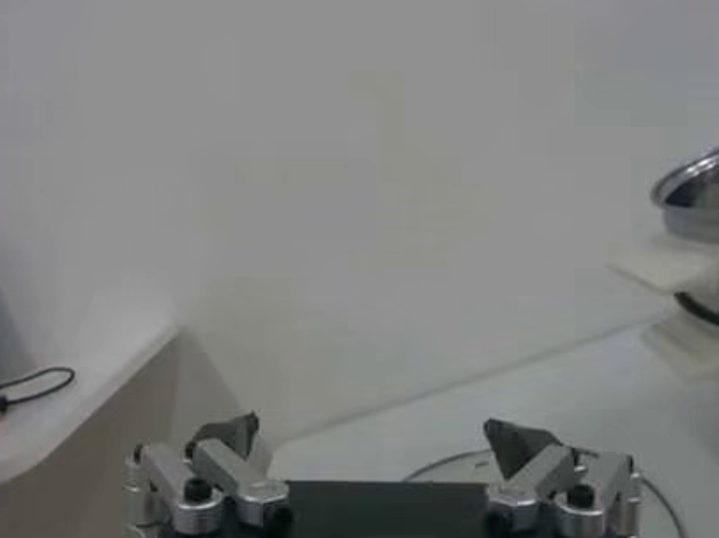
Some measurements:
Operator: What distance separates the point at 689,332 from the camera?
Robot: about 38.0cm
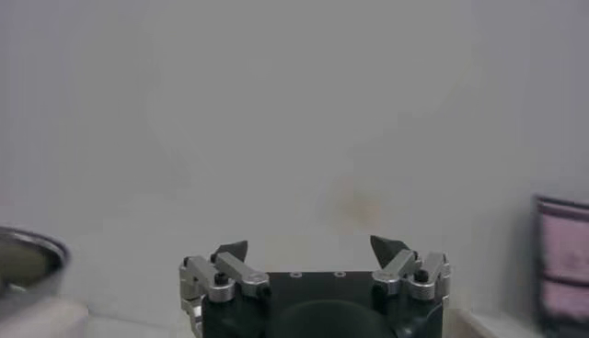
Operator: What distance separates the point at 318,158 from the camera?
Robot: about 61.7cm
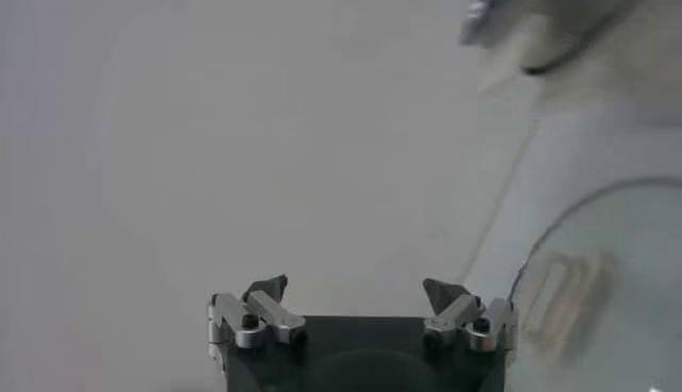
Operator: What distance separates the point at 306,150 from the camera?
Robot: about 65.8cm
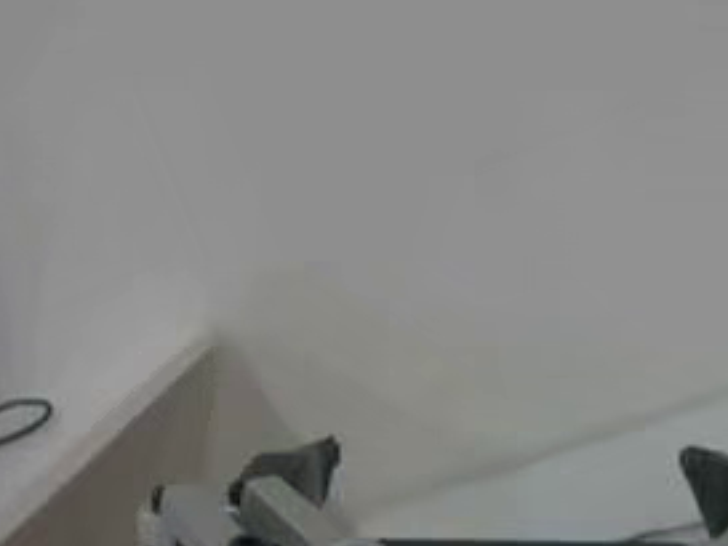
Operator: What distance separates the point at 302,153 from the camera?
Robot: about 73.0cm
